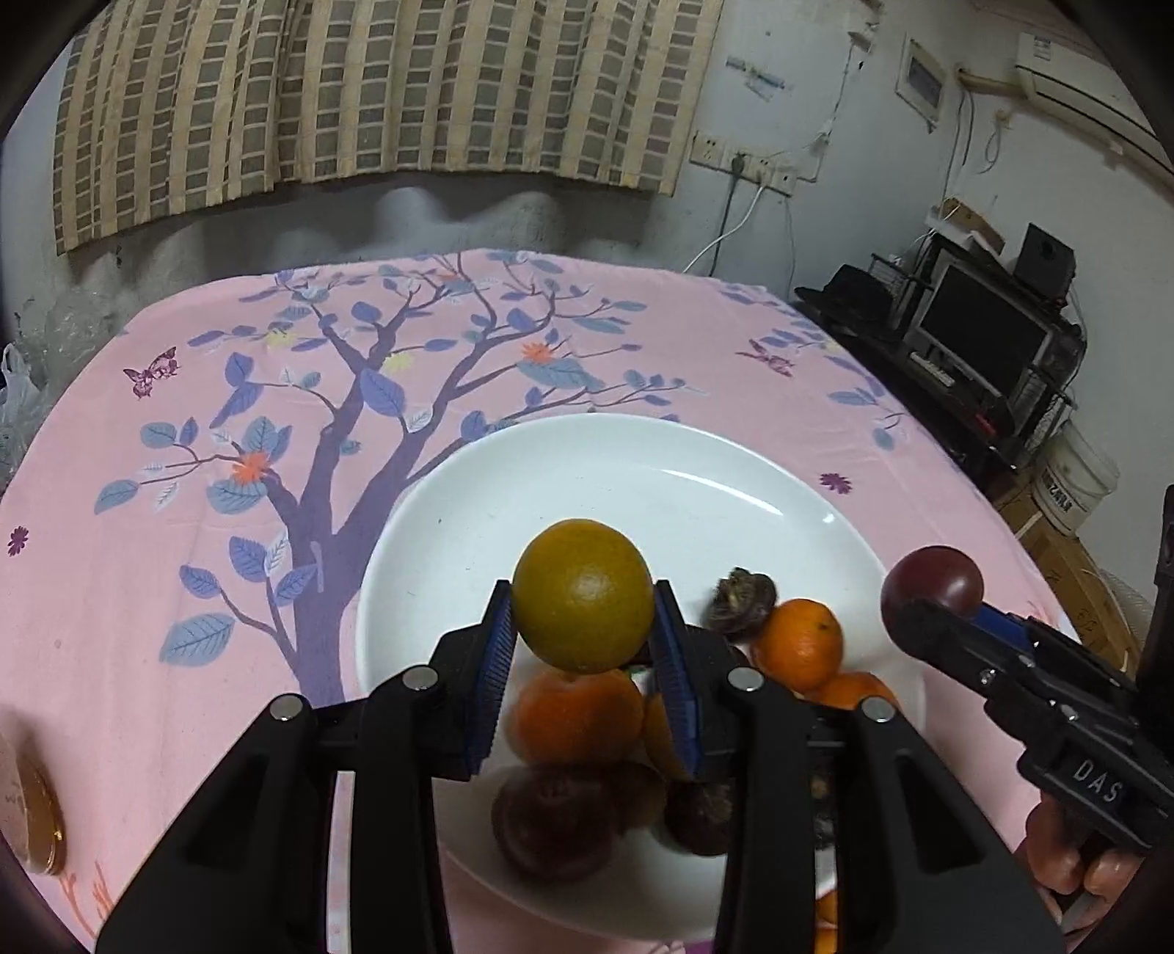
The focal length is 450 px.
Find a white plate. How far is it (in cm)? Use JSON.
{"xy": [703, 505], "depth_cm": 25.0}
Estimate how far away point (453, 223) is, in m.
0.806
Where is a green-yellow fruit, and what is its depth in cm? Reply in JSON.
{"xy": [580, 577], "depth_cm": 10.1}
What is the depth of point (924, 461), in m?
0.348
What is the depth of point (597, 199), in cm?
86.5
